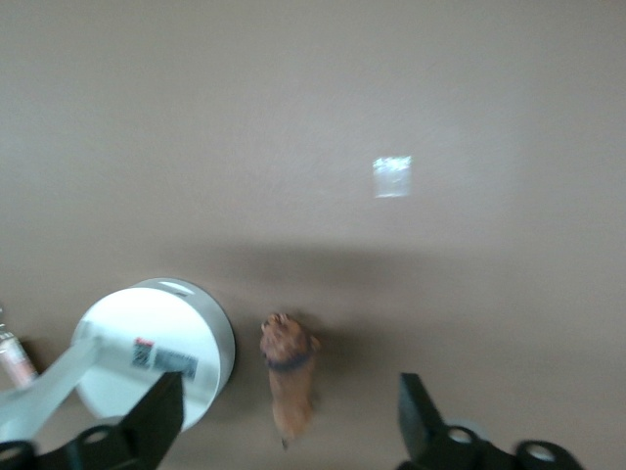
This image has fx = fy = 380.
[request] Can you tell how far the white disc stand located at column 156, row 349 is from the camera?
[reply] 11.4 inches
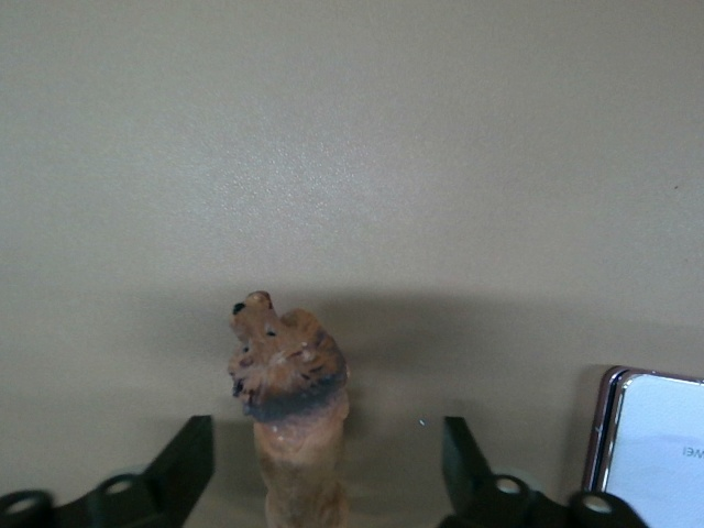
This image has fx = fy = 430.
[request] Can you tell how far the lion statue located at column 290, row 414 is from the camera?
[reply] 4.7 inches
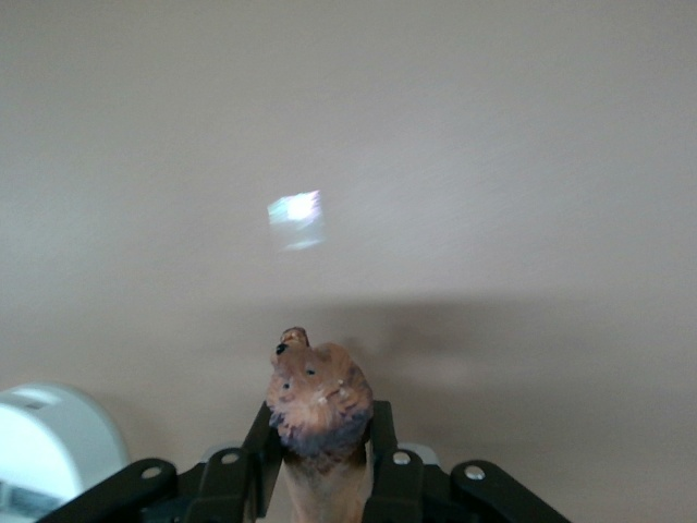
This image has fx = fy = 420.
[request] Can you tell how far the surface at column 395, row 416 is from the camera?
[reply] 9.4 inches
